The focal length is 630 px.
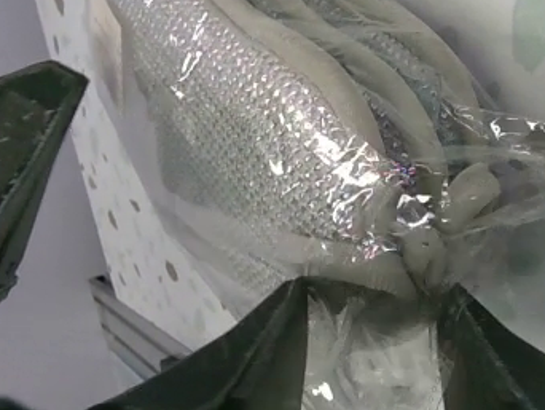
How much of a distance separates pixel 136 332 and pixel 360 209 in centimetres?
45.2

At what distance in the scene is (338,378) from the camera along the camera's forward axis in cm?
14.6

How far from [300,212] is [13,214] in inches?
4.28

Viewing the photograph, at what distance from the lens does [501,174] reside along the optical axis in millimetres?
123

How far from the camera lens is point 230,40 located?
150 mm

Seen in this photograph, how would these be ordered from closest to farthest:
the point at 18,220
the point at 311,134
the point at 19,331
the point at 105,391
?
the point at 311,134 → the point at 18,220 → the point at 19,331 → the point at 105,391

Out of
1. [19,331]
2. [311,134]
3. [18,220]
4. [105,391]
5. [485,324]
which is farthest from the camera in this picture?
[105,391]

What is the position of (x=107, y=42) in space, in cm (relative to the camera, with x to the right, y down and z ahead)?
(-5.0, -5.0, 20.4)

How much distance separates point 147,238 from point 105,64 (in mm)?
247

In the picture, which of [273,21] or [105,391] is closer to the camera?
[273,21]

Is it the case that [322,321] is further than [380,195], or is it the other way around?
[322,321]

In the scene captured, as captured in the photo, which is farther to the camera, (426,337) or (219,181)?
(219,181)

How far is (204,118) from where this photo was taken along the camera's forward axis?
6.25 inches

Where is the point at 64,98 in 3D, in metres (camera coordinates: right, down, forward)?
(-0.060, -0.031, 0.199)

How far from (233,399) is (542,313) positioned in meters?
0.106

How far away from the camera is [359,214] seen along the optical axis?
12.4cm

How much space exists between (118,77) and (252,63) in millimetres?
72

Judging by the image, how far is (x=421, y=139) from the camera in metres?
0.123

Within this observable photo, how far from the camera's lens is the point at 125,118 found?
0.680 feet

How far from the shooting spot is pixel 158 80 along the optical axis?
6.85 inches

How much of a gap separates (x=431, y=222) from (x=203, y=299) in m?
0.278

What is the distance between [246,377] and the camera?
0.293ft

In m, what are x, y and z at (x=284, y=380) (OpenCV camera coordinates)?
(0.002, 0.031, 0.110)
